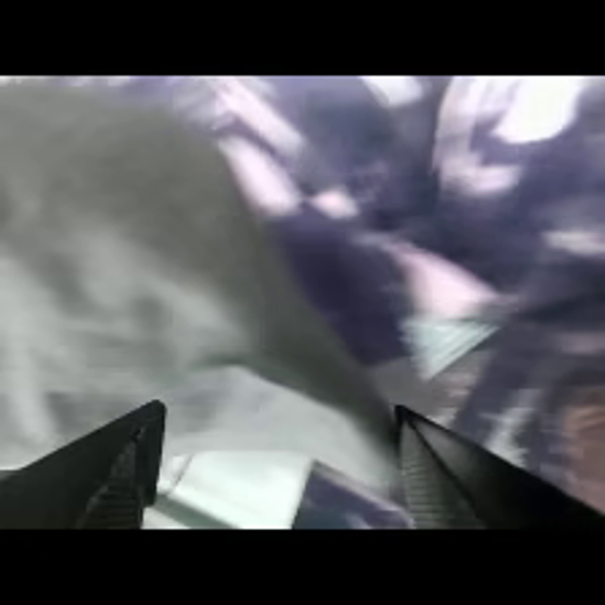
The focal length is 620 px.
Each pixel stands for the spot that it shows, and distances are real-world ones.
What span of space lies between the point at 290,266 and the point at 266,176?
0.088 ft

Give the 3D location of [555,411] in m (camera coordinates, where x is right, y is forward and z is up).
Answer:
(0.074, 0.159, -0.020)

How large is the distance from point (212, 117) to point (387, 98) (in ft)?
0.173

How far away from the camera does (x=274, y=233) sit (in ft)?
0.581

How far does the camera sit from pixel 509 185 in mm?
129

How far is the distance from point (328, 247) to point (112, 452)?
0.096 metres

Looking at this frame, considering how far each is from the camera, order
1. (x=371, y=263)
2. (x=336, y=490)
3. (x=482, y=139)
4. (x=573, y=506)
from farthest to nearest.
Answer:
(x=336, y=490), (x=371, y=263), (x=482, y=139), (x=573, y=506)

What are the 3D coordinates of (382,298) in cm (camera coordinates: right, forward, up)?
(3.2, 16.9, 1.0)

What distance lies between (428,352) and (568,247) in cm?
5.1

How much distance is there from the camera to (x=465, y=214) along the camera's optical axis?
13.9cm

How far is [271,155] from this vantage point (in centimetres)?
16.2

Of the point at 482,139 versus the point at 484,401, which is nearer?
the point at 482,139

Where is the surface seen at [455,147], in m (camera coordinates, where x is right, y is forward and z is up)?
(0.040, 0.131, 0.040)

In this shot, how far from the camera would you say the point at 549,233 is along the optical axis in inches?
5.12

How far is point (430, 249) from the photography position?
15.0 cm

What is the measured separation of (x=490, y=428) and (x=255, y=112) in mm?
108

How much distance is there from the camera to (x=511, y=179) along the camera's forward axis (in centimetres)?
12.8

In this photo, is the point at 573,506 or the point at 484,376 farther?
the point at 484,376

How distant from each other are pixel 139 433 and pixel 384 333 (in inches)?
3.75

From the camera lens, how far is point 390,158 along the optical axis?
142mm

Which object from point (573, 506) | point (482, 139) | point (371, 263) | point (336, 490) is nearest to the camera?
point (573, 506)

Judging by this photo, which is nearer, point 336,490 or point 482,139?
point 482,139

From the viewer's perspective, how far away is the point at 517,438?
172 millimetres
